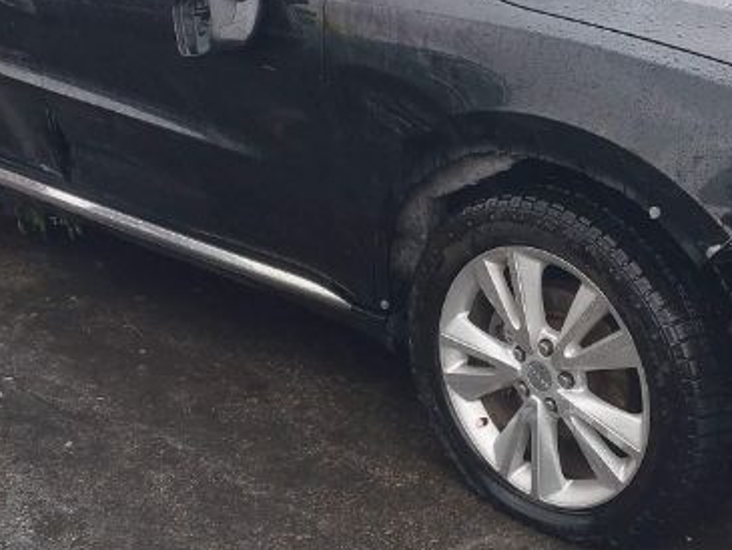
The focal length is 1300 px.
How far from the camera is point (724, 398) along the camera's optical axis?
2668 mm

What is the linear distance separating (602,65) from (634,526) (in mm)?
1016

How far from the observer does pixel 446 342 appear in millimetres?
3095

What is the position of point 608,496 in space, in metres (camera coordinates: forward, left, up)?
(2.90, -0.54, -0.49)

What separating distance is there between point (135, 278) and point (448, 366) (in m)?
1.82

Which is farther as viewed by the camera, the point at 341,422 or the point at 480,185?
the point at 341,422

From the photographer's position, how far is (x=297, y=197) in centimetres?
335

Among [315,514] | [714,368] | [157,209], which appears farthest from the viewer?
[157,209]

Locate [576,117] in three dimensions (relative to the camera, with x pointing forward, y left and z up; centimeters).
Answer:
(265, -44, 33)

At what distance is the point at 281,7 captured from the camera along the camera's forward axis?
3.19 metres

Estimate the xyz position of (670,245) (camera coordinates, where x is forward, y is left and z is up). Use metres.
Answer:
(2.65, -0.63, 0.06)

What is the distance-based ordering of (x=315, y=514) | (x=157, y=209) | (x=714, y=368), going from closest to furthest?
(x=714, y=368) → (x=315, y=514) → (x=157, y=209)

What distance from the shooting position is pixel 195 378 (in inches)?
154

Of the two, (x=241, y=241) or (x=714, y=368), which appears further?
(x=241, y=241)

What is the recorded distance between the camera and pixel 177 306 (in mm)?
4398

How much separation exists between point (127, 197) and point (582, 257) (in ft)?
5.46

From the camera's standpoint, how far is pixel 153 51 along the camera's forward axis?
3548 mm

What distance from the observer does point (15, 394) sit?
3.84 metres

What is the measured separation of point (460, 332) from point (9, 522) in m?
1.16

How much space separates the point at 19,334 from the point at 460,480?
1.63 meters

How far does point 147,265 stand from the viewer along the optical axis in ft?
15.5

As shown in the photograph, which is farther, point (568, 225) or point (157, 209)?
point (157, 209)

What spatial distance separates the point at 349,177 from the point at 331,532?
84 cm
